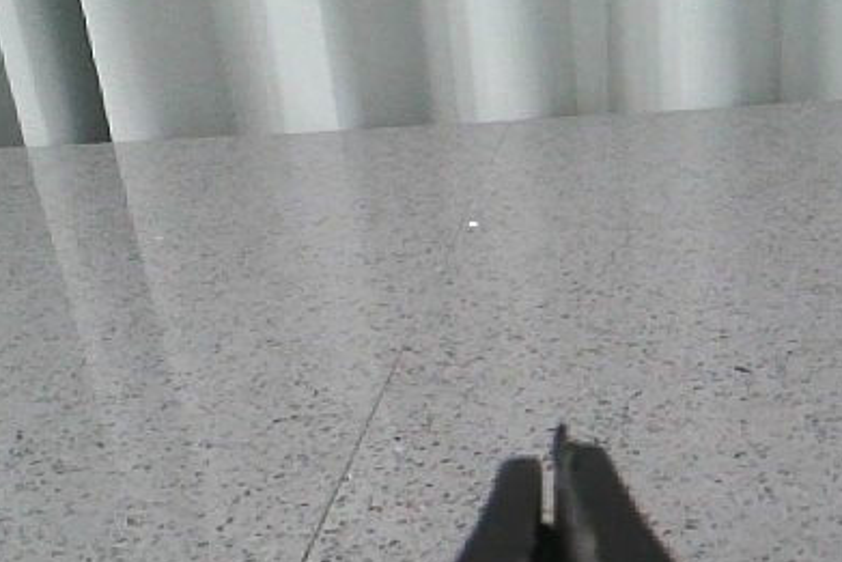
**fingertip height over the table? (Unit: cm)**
Approx. 10.3 cm

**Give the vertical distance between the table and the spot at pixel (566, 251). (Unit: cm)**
Approx. 0.0 cm

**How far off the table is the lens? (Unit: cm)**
Approx. 17.5 cm

